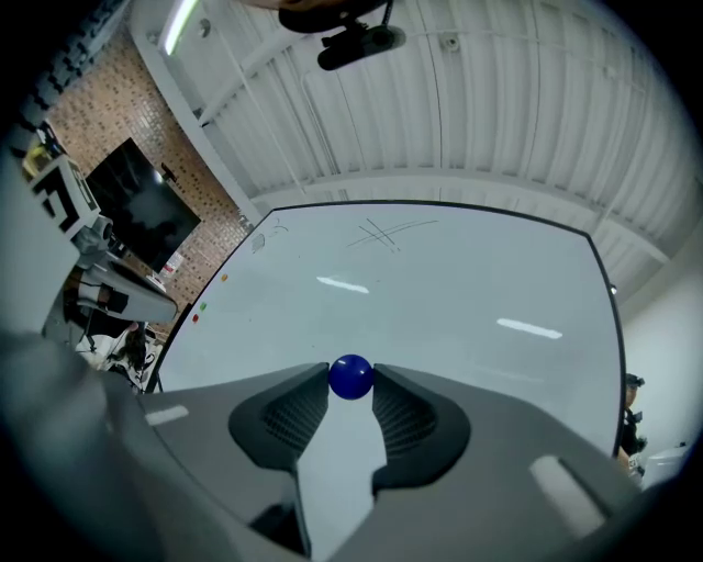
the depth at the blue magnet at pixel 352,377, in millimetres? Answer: That's 104 millimetres.
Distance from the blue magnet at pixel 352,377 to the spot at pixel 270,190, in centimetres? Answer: Around 318.9 centimetres.
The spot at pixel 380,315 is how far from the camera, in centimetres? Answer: Depth: 27.8 centimetres.
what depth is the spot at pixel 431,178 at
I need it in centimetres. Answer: That's 135.6 centimetres.
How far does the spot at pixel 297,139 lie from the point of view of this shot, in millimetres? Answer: About 1631 millimetres.
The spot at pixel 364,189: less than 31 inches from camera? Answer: no
